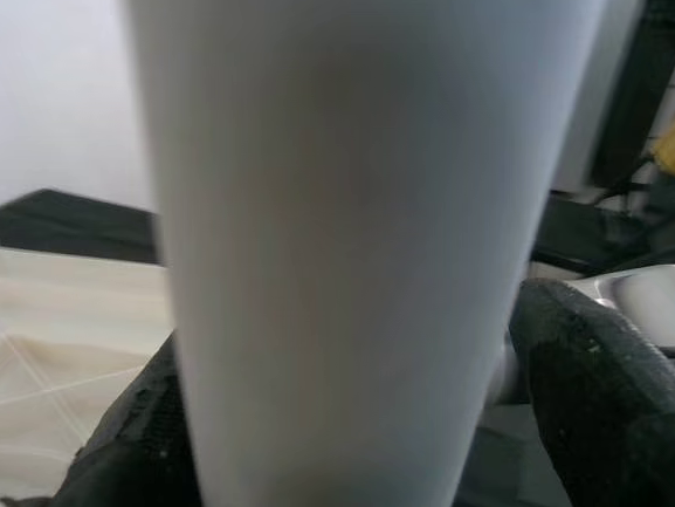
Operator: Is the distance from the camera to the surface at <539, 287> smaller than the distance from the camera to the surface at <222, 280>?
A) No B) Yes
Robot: A) No
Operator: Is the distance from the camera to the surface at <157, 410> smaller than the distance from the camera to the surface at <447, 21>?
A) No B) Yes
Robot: A) No
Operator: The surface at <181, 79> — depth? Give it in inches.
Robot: 2 inches
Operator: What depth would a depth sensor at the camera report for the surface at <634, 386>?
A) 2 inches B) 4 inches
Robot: A) 2 inches
